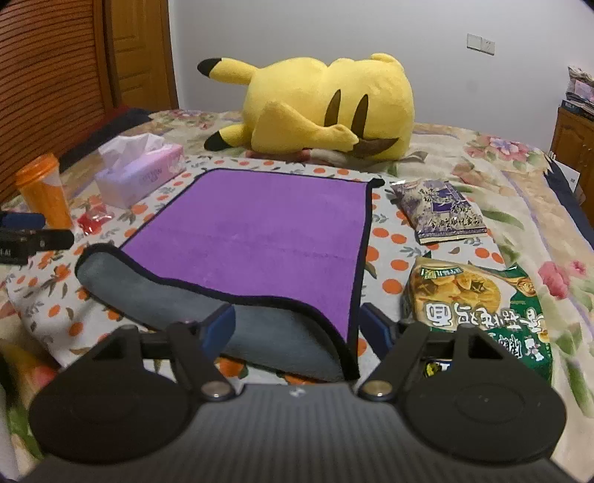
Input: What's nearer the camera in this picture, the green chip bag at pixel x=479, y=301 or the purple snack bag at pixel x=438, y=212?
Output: The closer one is the green chip bag.
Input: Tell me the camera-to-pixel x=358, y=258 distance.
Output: It's 29.2 centimeters away.
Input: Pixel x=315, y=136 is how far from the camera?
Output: Depth: 49.2 centimeters.
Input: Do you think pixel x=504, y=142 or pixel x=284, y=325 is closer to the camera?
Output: Pixel x=284, y=325 sits closer.
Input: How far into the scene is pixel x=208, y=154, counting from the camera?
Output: Estimated at 63.1 centimeters.
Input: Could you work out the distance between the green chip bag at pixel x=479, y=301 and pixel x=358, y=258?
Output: 13.7 centimeters or so.
